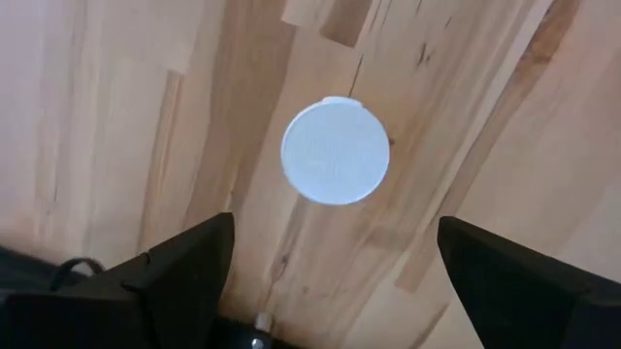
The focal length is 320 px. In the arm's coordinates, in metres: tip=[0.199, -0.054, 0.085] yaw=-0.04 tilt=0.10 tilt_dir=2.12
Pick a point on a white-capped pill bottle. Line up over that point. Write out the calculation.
White-capped pill bottle: pixel (336, 151)
Where the gripper would land: (339, 204)
Error right in the image ≈ -0.002 m
Error up in the image ≈ 0.023 m
Image right, in the arm's axes = (cos(yaw), sin(yaw)) = (cos(-0.04), sin(-0.04)) = (0.999, -0.040)
Image up, in the arm's axes = (-sin(yaw), cos(yaw)) = (0.040, 0.999)
Move = error right × image right + error up × image up = -0.002 × (0.999, -0.040) + 0.023 × (0.040, 0.999) = (-0.001, 0.023) m
Goal = tip + move = (0.199, -0.054) + (-0.001, 0.023) = (0.198, -0.031) m
Length of the move = √((-0.001)² + 0.023²) = 0.023 m
Lined up before the move (within 0.02 m)? 0.023 ≥ 0.02, so no
